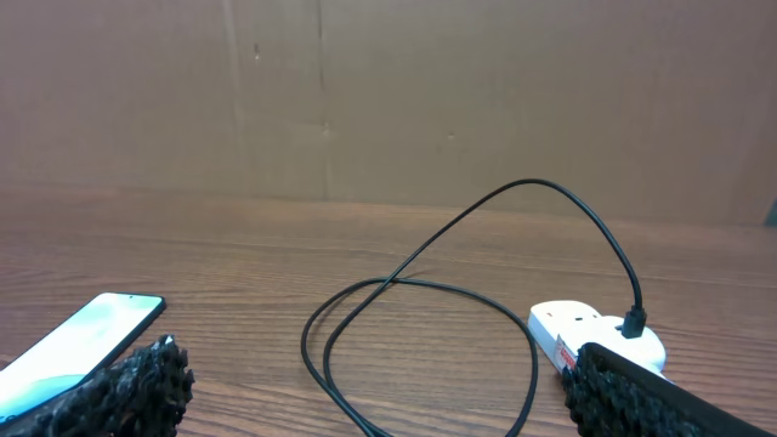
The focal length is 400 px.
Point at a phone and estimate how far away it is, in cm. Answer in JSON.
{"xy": [85, 344], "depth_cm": 34.1}
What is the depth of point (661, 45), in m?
0.505
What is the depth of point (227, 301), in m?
0.410
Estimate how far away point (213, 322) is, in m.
0.380
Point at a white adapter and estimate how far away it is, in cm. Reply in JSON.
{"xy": [573, 316], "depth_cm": 35.4}
